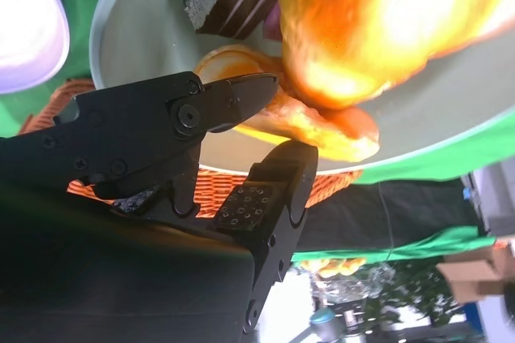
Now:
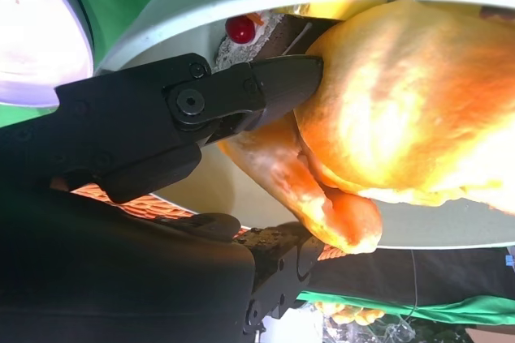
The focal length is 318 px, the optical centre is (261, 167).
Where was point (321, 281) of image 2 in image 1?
[304, 241]
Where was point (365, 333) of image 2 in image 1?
[351, 280]
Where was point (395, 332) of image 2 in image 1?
[378, 275]
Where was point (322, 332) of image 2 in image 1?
[312, 286]
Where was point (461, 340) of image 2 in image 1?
[434, 278]
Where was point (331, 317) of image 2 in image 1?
[318, 273]
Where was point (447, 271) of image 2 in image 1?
[415, 212]
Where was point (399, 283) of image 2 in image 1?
[375, 230]
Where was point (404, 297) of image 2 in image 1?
[381, 241]
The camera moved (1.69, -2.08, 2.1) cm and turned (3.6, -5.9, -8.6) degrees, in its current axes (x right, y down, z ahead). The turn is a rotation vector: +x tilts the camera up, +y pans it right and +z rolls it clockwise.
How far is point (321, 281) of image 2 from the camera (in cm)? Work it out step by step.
Same point in image 1: (304, 241)
Lens distortion: small
Without the rotation = (304, 241) rotated by (-3.6, 5.9, 8.6) degrees = (325, 272)
Parallax in y = 272 − 281 = -9 px, too small to triangulate
Depth by eye ≈ 89.3 cm
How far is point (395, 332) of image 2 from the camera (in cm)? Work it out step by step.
Same point in image 1: (378, 275)
Lens distortion: small
Without the rotation = (378, 275) rotated by (-3.6, 5.9, 8.6) degrees = (400, 323)
Parallax in y = 323 − 332 = -9 px, too small to triangulate
Depth by eye ≈ 89.4 cm
